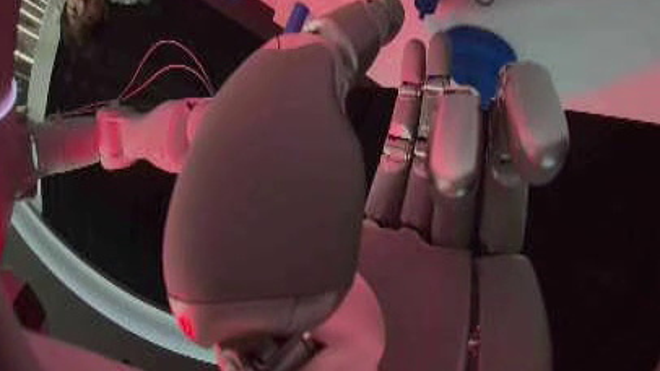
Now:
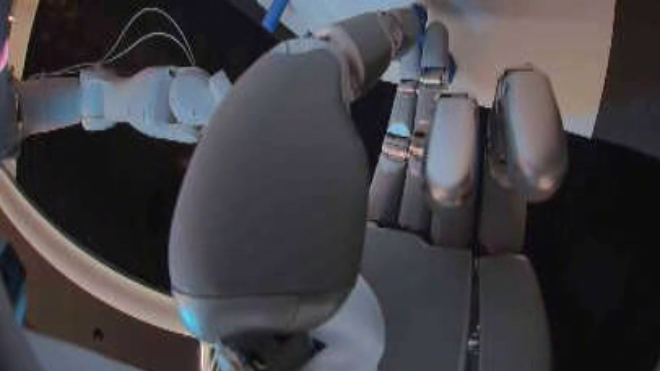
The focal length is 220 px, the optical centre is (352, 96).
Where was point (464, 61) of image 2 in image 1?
[528, 52]
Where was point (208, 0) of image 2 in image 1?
[225, 28]
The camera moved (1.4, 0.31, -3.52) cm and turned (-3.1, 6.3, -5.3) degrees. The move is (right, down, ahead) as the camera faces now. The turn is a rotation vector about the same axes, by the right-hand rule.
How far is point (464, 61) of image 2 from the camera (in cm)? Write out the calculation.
Same point in image 1: (528, 52)
Lens distortion: too large to triangulate
Depth ≈ 15.9 cm
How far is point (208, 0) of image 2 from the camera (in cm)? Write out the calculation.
Same point in image 1: (225, 28)
Lens distortion: too large to triangulate
Depth ≈ 59.9 cm
